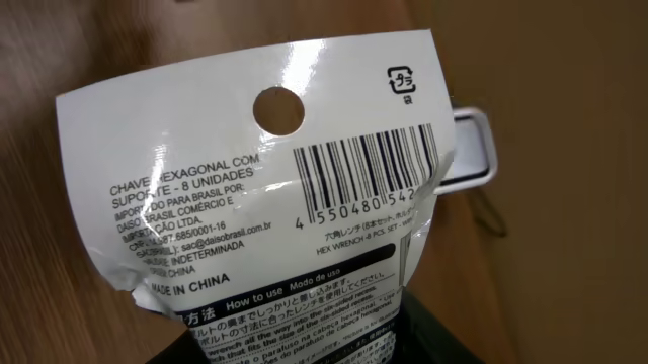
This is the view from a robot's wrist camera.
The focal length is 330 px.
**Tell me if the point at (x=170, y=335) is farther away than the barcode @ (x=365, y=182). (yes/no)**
Yes

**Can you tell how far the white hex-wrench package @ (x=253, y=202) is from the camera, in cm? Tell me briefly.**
The white hex-wrench package @ (x=253, y=202) sits about 6.2 centimeters away.

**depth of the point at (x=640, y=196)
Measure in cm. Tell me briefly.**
I'd say 33.5 centimeters.

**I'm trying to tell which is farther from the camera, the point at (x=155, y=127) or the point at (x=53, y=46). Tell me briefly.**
That's the point at (x=53, y=46).

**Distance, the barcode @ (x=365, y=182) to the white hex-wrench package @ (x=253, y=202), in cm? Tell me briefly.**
About 2.3 centimeters, straight-line.

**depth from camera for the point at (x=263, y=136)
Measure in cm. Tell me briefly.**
Roughly 6.3 centimeters.

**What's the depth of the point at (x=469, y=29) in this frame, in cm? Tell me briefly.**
Roughly 42.8 centimeters from the viewpoint.

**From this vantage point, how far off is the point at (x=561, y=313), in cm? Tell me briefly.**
43.3 centimeters, roughly.

